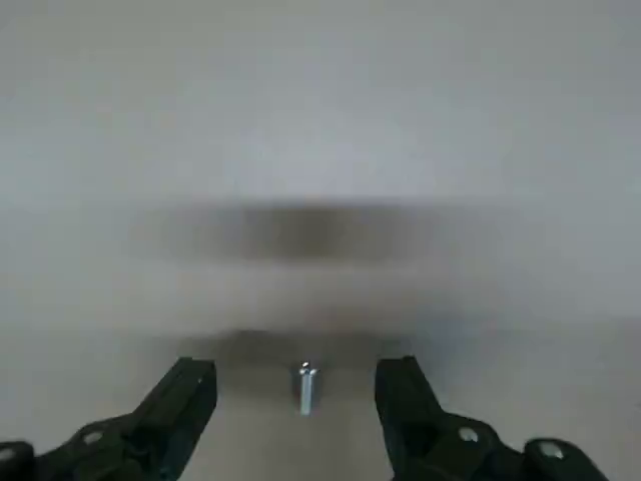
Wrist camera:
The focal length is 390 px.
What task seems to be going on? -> The gripper seems to be lined up around a small metal pin, perhaps to grasp it.
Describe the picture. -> Two black gripper fingers are open on either side of a small shiny metal pin, against a plain pale grey surface with blurry dark shadows or reflections.
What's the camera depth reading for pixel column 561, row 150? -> 19.4 cm
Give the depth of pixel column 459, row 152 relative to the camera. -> 19.4 cm
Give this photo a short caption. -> Open black gripper near a small metal pin
